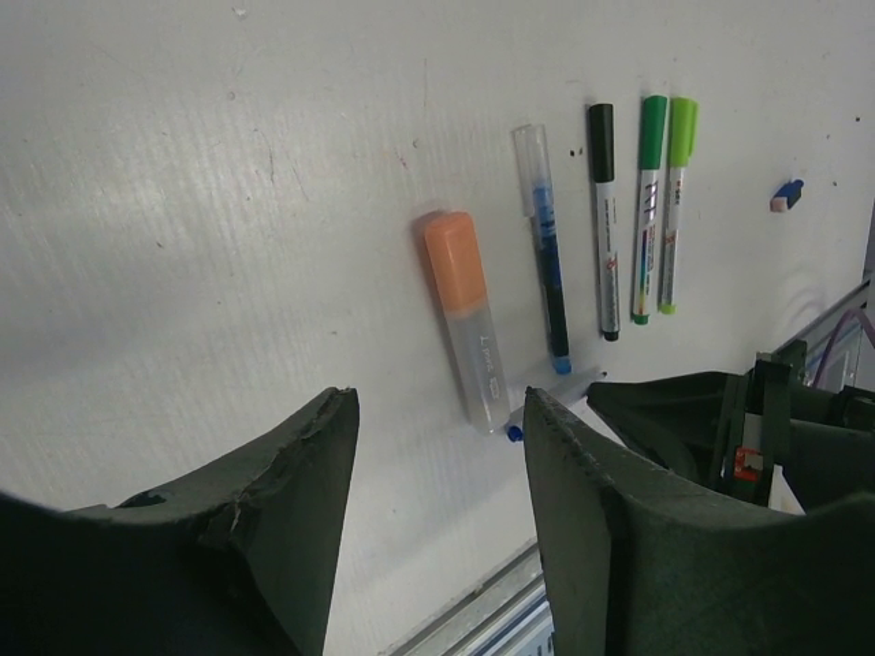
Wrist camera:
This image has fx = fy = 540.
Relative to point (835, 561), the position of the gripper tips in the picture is higher.
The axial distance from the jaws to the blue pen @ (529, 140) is 6 inches.
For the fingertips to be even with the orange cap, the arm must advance 4 inches.
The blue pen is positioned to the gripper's right.
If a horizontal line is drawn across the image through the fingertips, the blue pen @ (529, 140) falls above it.
